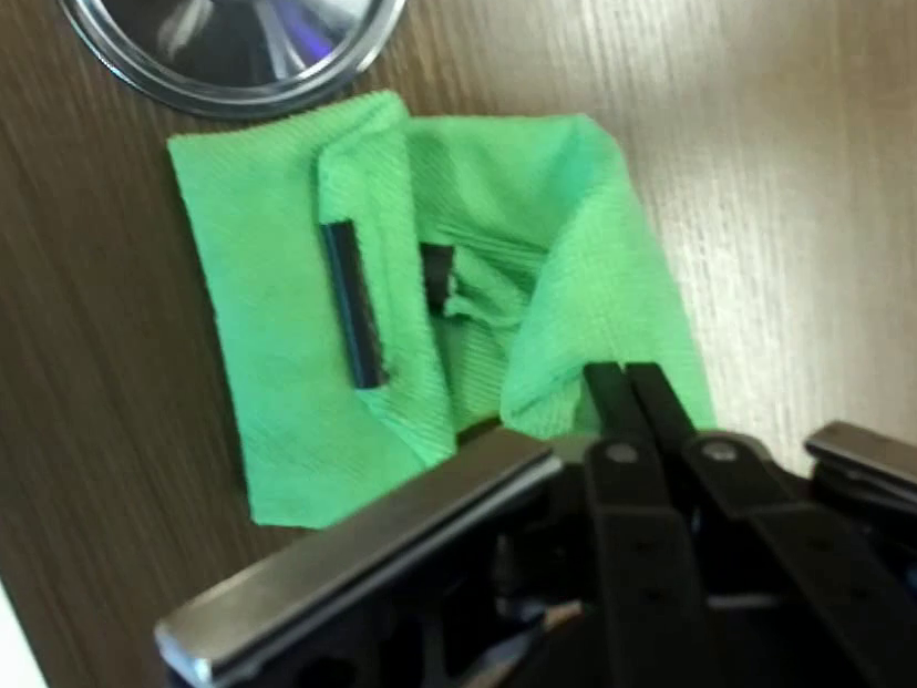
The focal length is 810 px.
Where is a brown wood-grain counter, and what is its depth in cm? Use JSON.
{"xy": [895, 207], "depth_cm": 27.3}
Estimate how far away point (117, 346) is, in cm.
25.0
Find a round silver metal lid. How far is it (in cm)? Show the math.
Location: (230, 14)
Edges: (73, 26), (394, 26)
Span in pixels = 394 - 73 = 321 px
Physical span ≈ 8.9 cm
Distance = focal length · physical span / span in pixels = 810 · 8.9 / 321 = 22.5 cm
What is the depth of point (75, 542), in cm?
26.3
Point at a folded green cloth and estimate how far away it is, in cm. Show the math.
Location: (394, 297)
Edges: (400, 97), (474, 424)
Span in pixels = √((474 - 400)² + (424 - 97)²) = 335 px
Physical span ≈ 10.0 cm
Distance = focal length · physical span / span in pixels = 810 · 10.0 / 335 = 24.2 cm
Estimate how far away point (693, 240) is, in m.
0.265
